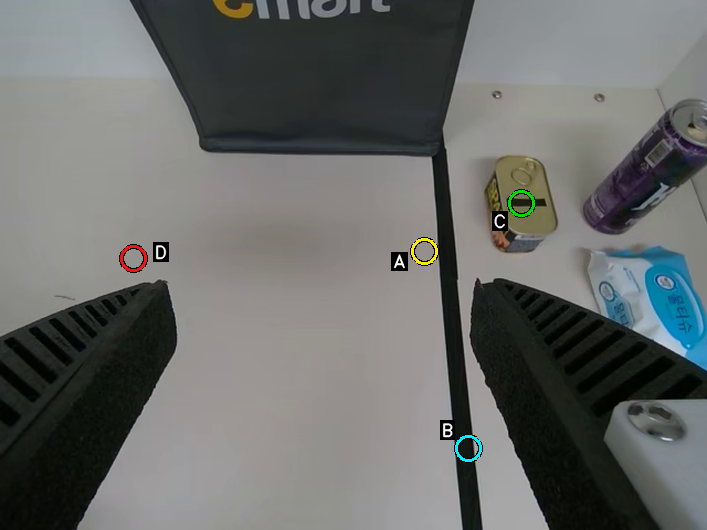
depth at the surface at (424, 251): 0.487 m
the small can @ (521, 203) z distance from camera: 0.460 m
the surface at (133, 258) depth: 0.477 m
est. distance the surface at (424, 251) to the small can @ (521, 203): 0.114 m
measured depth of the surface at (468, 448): 0.402 m
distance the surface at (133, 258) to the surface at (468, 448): 0.401 m
